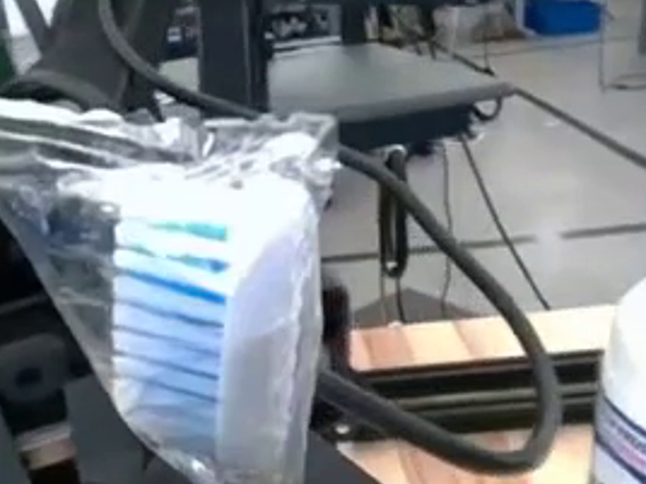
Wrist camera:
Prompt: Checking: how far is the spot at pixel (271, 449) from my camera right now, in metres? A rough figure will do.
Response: 0.09 m

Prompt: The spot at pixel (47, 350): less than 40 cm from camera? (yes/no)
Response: yes

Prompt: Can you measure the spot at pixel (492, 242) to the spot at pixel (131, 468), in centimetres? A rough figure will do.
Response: 308 cm

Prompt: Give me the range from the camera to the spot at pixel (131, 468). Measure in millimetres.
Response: 181 mm

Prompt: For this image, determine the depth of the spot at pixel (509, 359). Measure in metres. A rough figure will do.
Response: 0.68 m

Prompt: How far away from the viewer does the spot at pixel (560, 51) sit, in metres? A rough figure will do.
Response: 6.11 m

